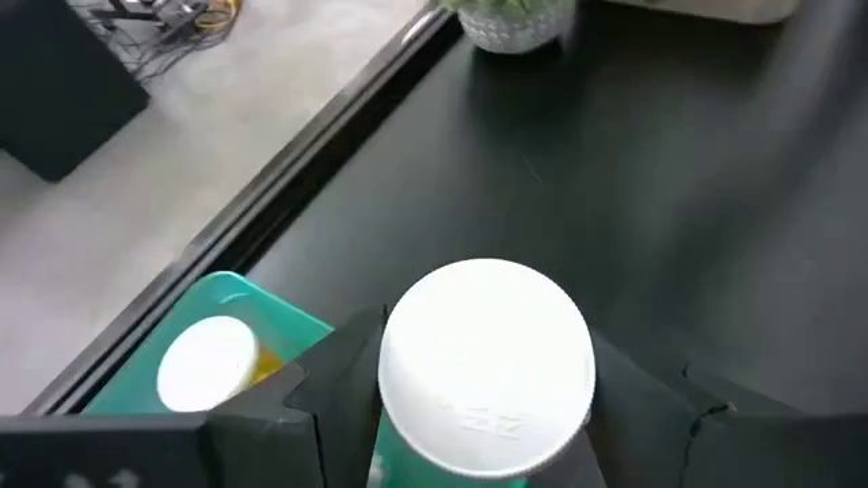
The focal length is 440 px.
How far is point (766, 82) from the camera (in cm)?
30.4
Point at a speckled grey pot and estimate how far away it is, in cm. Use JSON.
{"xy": [507, 31], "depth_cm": 34.7}
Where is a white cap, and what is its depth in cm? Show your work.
Location: (486, 353)
Edges: (379, 368), (594, 368)
Apparent size = 594 − 379 = 215 px
Physical size ≈ 4.3 cm
Depth = focal length × physical size ÷ apparent size = 440 × 4.3 ÷ 215 = 8.8 cm
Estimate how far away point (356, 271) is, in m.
0.289
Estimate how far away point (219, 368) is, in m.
0.194
